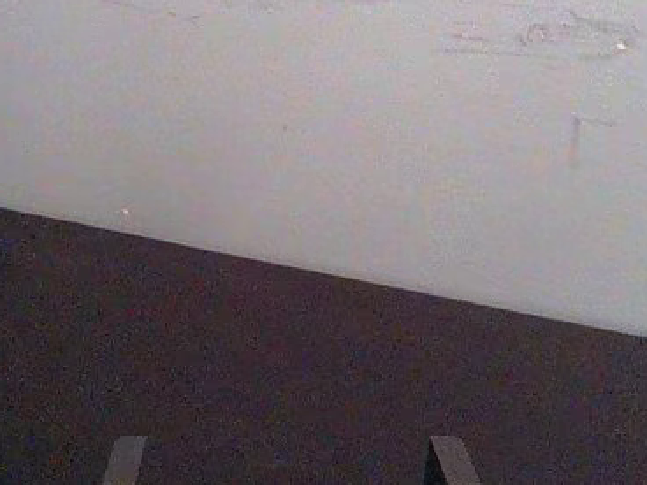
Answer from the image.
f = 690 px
Checking: how far is pixel (x=127, y=405) from my camera right now? Measure in cm. No need to be exact. Use a full sentence. -> From where the picture was taken, pixel (x=127, y=405) is about 31 cm away.
How far into the scene is pixel (x=552, y=194), counting from the camera? Measure in cm. No need to be exact. Use a full sentence. -> Pixel (x=552, y=194) lies at roughly 38 cm from the camera.
please estimate depth for pixel (x=306, y=406)
Measure in cm. No need to be exact. Use a full sentence. -> The scene depth at pixel (x=306, y=406) is 32 cm.
Are the camera and pixel (x=612, y=183) less than 72 cm apart? -> yes
Need depth of pixel (x=9, y=371) from the camera. Measure in cm. No need to be exact. Use a full sentence. -> The distance between the lens and pixel (x=9, y=371) is 31 cm.
